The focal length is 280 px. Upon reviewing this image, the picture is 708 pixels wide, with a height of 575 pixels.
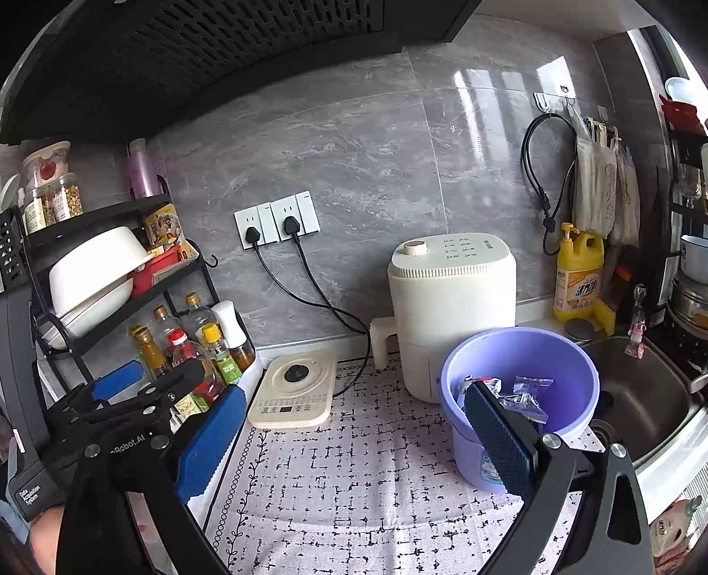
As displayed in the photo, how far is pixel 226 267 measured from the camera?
60.4 cm

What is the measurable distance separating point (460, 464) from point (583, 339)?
1.428ft

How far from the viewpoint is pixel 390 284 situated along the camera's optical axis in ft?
1.38

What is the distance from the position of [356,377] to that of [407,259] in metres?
0.27

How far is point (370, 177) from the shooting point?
0.52 metres

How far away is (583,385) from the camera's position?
230 millimetres

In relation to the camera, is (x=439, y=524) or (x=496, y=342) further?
(x=496, y=342)

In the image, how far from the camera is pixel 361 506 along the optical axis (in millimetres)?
298

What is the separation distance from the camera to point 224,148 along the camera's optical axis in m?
0.50

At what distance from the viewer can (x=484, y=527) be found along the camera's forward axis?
22.0 cm

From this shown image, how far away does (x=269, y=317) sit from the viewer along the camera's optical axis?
2.128 feet

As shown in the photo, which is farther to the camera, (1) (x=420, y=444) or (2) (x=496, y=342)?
(1) (x=420, y=444)

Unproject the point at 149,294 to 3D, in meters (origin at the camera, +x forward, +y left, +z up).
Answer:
(0.388, 0.356, -0.005)

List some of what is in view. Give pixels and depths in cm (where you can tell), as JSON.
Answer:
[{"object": "patterned mat", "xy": [354, 482], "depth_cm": 34.1}, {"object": "sink", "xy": [642, 391]}, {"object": "purple bucket", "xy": [565, 356], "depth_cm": 27.6}, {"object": "white cooker", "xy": [448, 301], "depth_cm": 36.2}]

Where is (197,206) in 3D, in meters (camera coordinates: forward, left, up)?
(0.551, 0.359, 0.192)

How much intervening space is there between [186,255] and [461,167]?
634 millimetres

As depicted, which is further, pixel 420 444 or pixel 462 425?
pixel 420 444

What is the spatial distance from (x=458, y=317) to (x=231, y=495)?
46.4 centimetres
